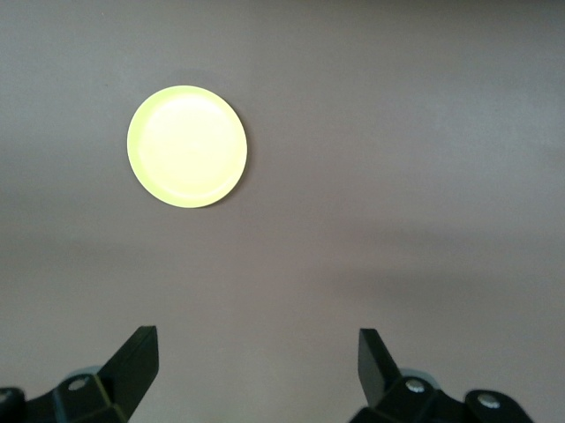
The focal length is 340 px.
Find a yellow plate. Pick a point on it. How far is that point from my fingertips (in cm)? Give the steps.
Where the fingertips would meet: pixel (262, 337), depth ≈ 16.4 cm
Yellow plate: pixel (187, 143), depth ≈ 53.6 cm
Ahead = object depth - fingertip depth = 53.6 - 16.4 = 37.2 cm
Right of the fingertips ≈ -14.2 cm
Down from the fingertips ≈ -16.9 cm
Distance = √(ahead² + right² + down²) = √(37.2² + (-14.2)² + (-16.9)²) = 43.3 cm
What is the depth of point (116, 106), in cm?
53.0
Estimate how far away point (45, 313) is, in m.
0.597
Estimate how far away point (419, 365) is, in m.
0.608
